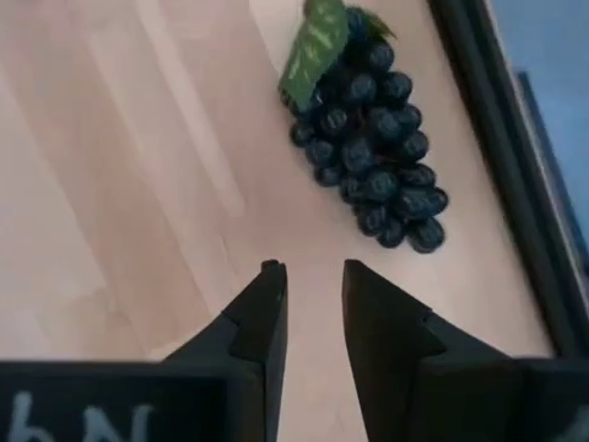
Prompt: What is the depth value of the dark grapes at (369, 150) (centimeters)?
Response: 20 centimeters

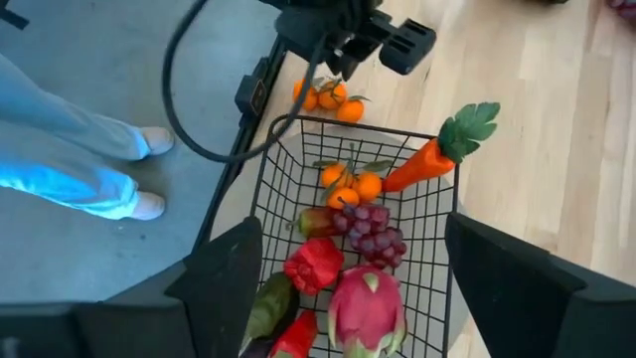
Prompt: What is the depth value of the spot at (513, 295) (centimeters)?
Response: 7 centimeters

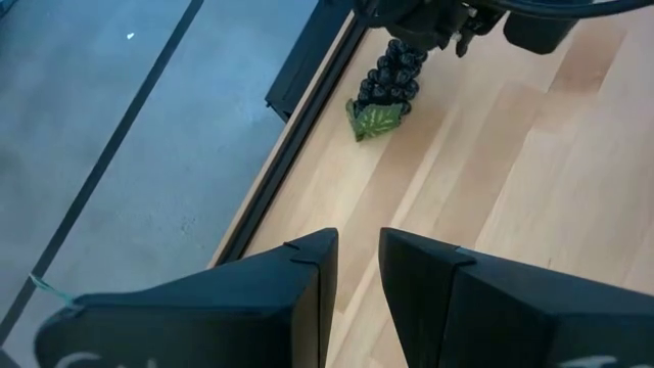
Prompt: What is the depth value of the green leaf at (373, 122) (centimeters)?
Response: 39 centimeters

